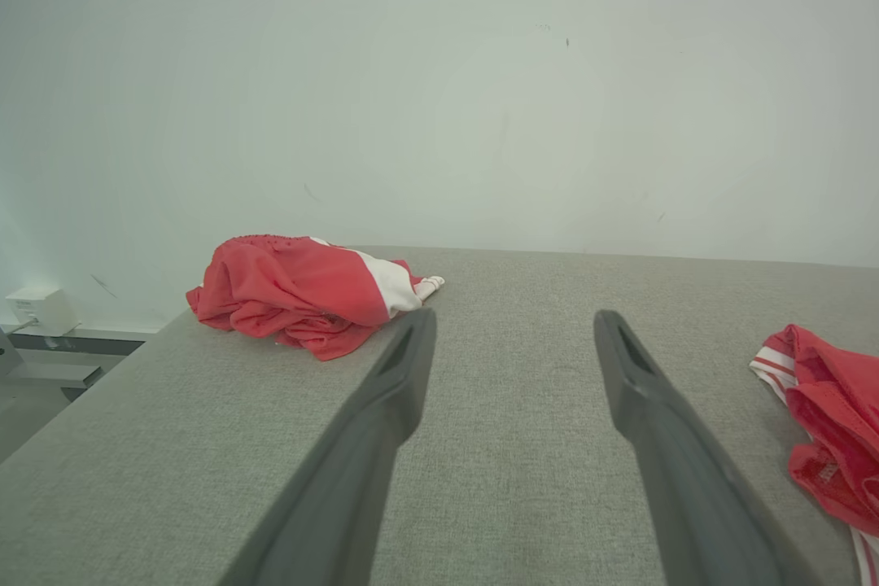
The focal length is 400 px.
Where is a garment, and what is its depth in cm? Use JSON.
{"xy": [302, 290], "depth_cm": 29.0}
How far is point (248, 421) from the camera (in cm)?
26.0
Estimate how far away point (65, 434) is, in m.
0.249
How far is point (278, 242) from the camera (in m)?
0.376
